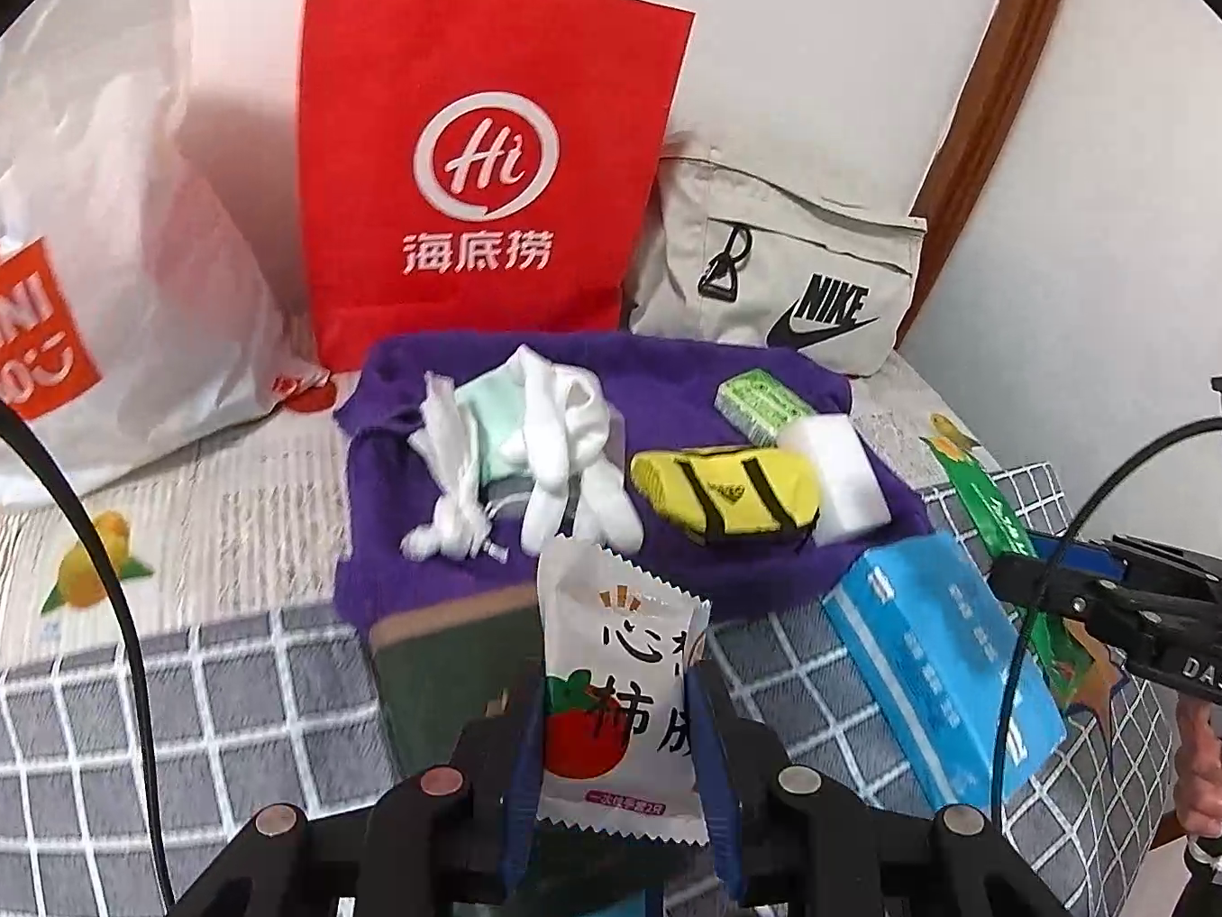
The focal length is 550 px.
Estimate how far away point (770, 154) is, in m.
0.374
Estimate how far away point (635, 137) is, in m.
0.281
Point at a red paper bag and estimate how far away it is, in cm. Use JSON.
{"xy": [492, 171], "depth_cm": 27.1}
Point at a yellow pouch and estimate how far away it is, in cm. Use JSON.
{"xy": [726, 491], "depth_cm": 32.2}
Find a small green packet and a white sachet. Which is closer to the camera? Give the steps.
Small green packet: at (762, 403), depth ≈ 38.1 cm
White sachet: at (618, 676), depth ≈ 11.1 cm
Compare the depths: 11.1 < 38.1
Closer to the camera: white sachet
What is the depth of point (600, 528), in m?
0.277
